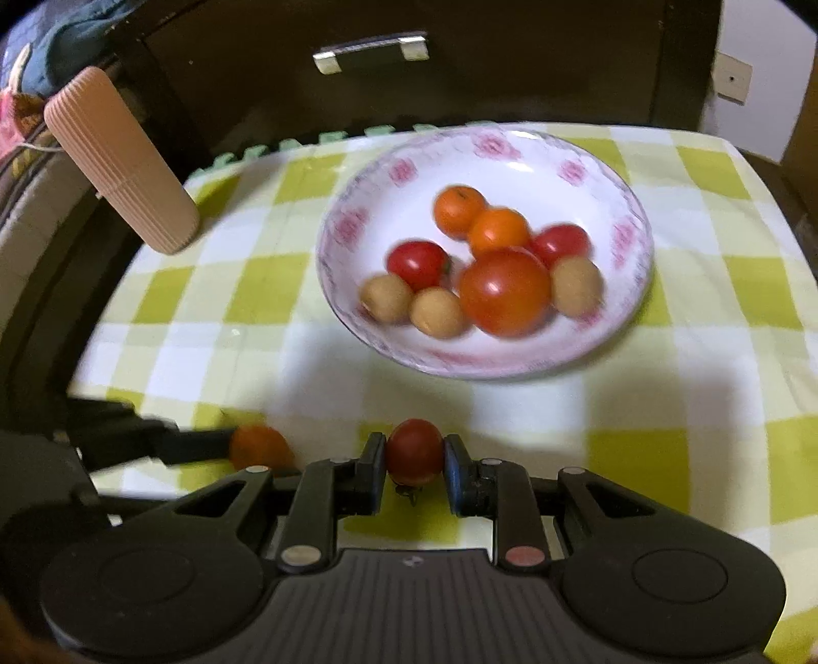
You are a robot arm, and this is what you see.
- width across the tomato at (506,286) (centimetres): 4
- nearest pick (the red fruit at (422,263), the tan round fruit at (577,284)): tan round fruit
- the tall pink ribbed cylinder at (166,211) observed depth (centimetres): 25
